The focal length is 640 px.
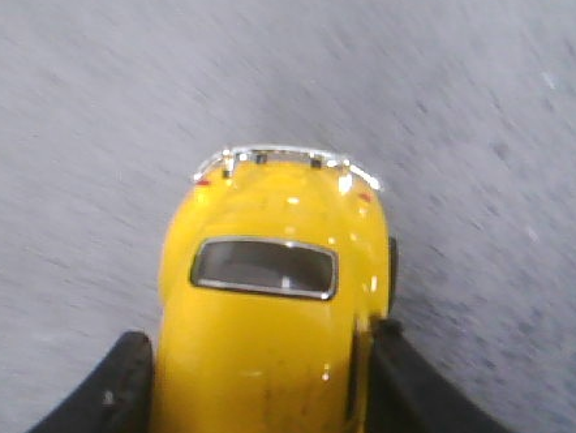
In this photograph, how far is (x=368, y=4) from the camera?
0.25 m

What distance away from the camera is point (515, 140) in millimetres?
228

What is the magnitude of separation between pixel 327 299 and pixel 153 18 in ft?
0.70

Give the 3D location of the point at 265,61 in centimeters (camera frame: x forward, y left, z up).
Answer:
(26.3, 0.9, 6.3)

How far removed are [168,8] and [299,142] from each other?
0.09 m

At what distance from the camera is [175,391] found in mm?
87

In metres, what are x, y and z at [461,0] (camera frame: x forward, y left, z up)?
(0.243, -0.064, 0.079)

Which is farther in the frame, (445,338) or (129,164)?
(129,164)

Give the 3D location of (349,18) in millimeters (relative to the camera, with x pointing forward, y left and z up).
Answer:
(255, -24, 77)

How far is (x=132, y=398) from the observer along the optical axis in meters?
0.09

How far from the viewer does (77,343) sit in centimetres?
26.4

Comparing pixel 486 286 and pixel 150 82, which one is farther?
pixel 150 82

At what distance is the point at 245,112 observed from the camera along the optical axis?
262mm

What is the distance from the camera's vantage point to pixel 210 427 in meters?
0.08

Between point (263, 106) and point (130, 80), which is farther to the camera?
point (130, 80)

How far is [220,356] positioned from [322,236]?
2.7 cm

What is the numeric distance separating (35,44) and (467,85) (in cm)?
19.6

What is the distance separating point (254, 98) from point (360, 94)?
0.04 m

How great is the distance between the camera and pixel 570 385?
208 mm

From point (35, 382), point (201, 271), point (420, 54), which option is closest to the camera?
point (201, 271)

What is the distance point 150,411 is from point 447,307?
0.14 metres

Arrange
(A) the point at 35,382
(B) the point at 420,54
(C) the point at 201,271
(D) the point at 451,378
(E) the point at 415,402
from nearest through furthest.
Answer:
(E) the point at 415,402 < (C) the point at 201,271 < (D) the point at 451,378 < (B) the point at 420,54 < (A) the point at 35,382

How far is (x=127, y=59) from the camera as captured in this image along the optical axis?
28.3 centimetres
